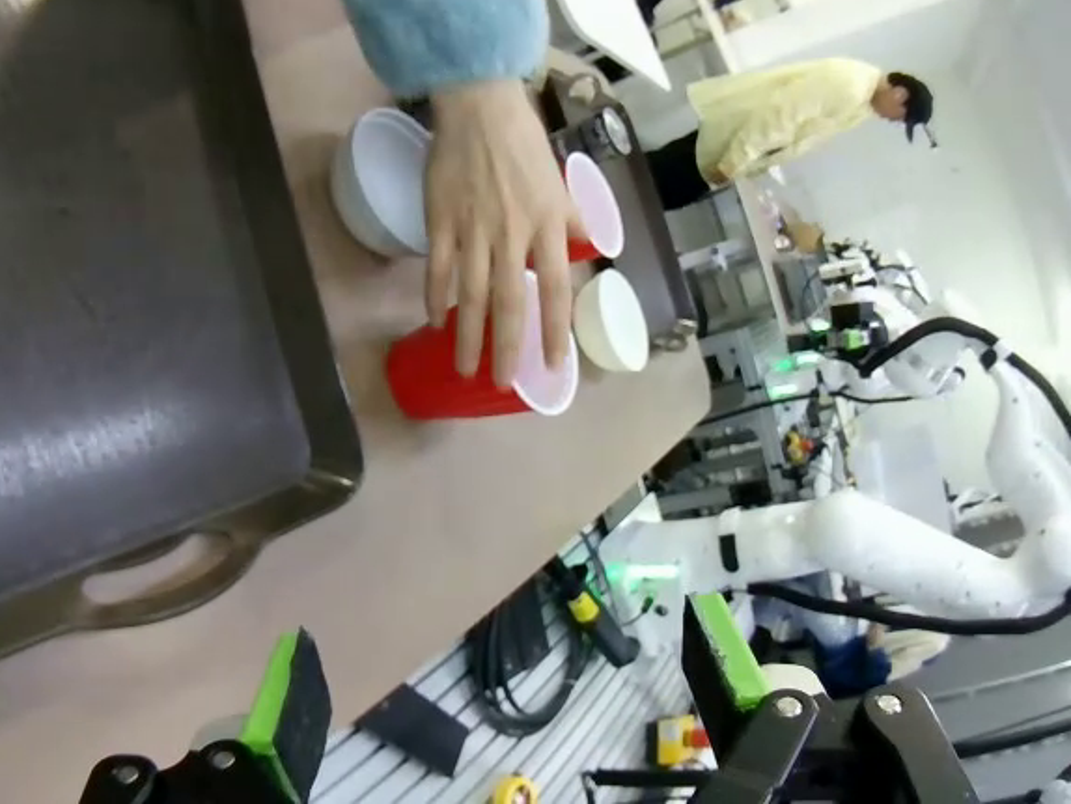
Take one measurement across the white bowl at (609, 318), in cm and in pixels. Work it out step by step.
Actual span ≈ 10.1 cm
Opposite edges: (601, 272), (617, 369)
Span in the image = √((617 - 601)² + (369 - 272)²) = 98 px
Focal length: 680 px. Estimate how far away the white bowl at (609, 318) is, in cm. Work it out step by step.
Distance = focal length × actual span / span in the image = 680 × 10.1 / 98 = 70.1 cm
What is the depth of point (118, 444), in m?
0.299
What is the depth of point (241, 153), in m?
0.390
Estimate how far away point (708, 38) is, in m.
3.884
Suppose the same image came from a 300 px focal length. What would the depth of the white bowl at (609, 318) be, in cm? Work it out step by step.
Distance = focal length × actual span / span in the image = 300 × 10.1 / 98 = 30.9 cm
